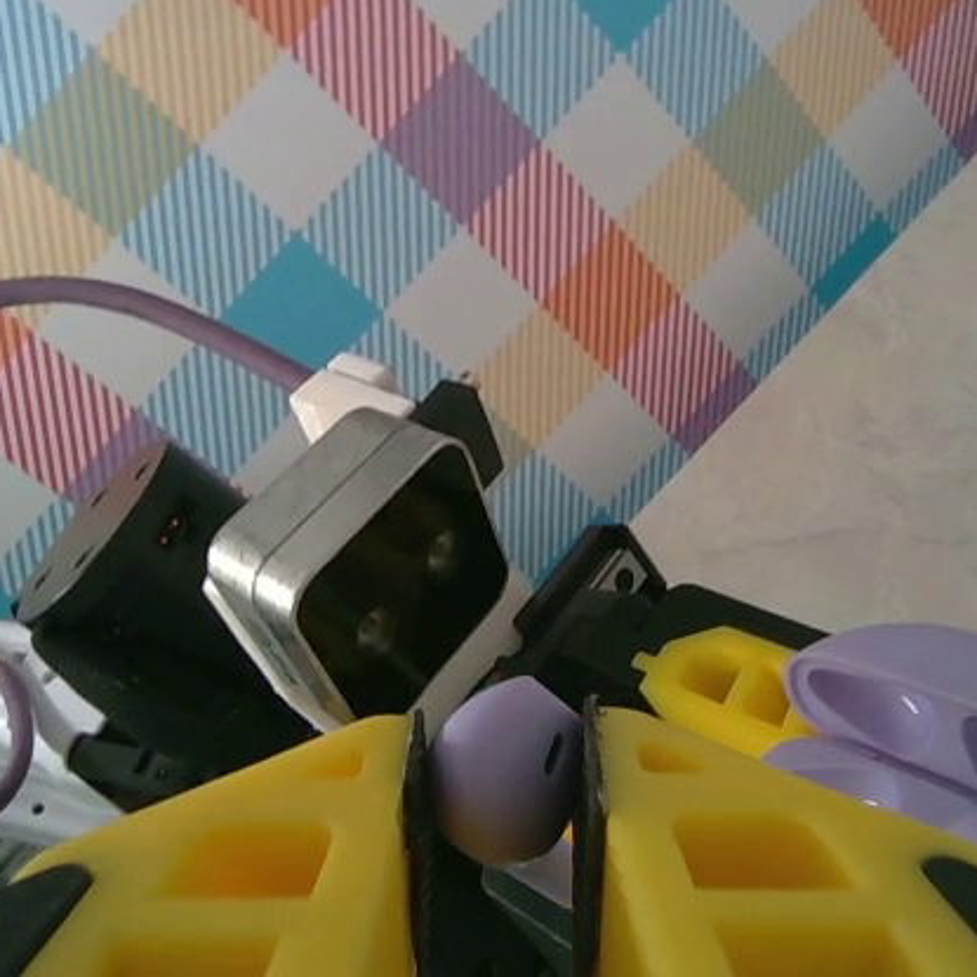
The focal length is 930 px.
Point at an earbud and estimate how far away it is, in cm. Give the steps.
Location: (504, 754)
Edge pixels: (506, 681), (506, 862)
Size in the image = 862 - 681 = 181 px
Physical size ≈ 1.6 cm
Distance from the camera = focal length * physical size / size in the image = 930 * 1.6 / 181 = 8.2 cm
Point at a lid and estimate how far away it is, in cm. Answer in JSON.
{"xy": [949, 700], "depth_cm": 12.2}
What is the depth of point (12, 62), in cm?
58.9
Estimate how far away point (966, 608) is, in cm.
48.2
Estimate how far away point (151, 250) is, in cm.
64.3
